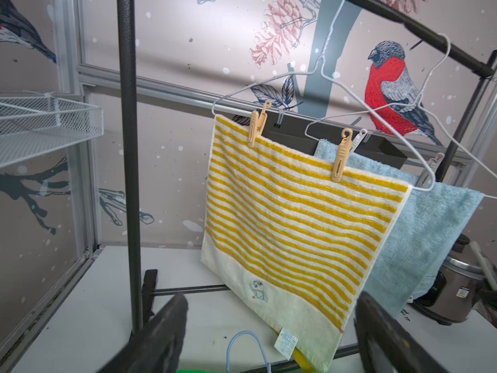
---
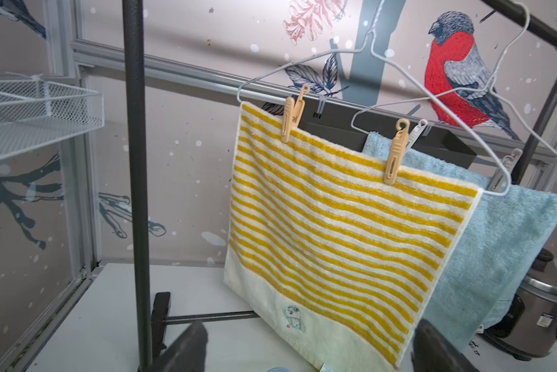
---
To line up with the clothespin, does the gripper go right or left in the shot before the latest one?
right
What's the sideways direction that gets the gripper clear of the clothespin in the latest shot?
left
